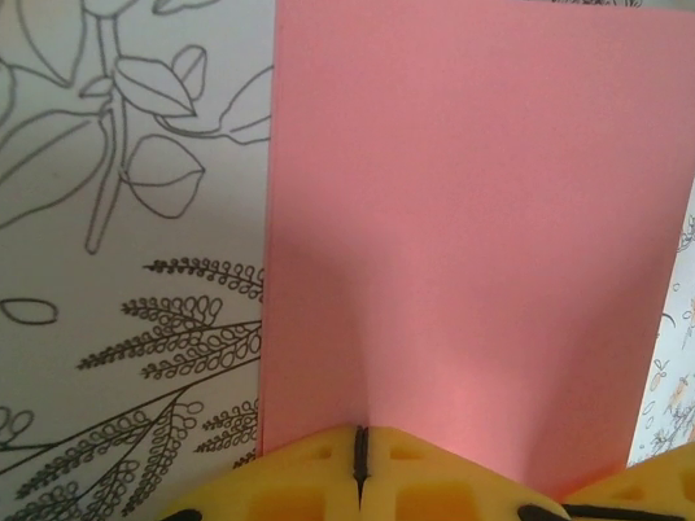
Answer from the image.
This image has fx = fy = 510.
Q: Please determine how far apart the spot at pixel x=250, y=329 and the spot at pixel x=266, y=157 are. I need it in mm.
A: 24 millimeters
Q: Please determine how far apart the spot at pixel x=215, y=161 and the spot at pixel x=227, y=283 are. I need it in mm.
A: 16 millimeters
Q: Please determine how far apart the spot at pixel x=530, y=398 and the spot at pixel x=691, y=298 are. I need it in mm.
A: 123 millimeters
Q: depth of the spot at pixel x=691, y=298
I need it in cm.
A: 20.5 centimeters
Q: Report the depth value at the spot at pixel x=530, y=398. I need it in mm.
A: 129 millimeters
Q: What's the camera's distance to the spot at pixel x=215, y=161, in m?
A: 0.063 meters
